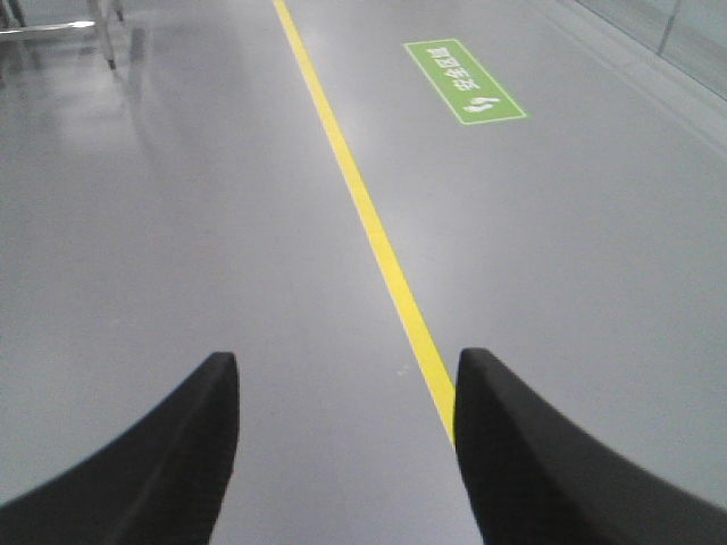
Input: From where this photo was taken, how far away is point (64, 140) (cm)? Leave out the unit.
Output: 200.8
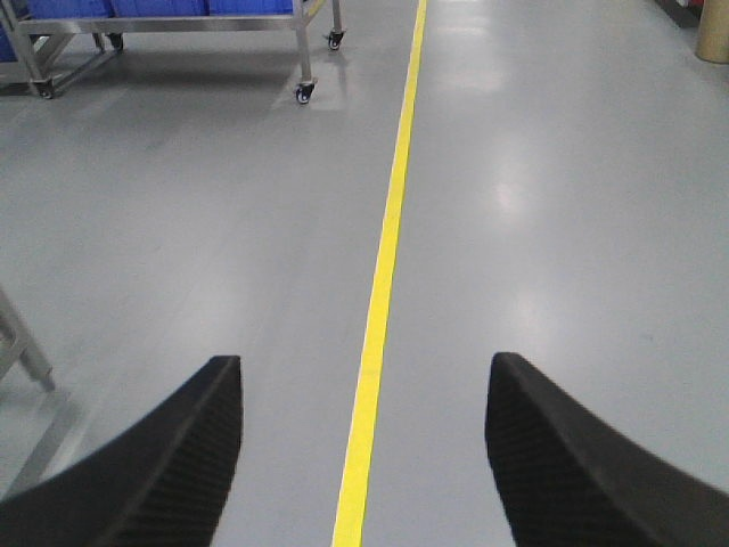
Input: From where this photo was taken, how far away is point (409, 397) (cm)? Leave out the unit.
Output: 134.9
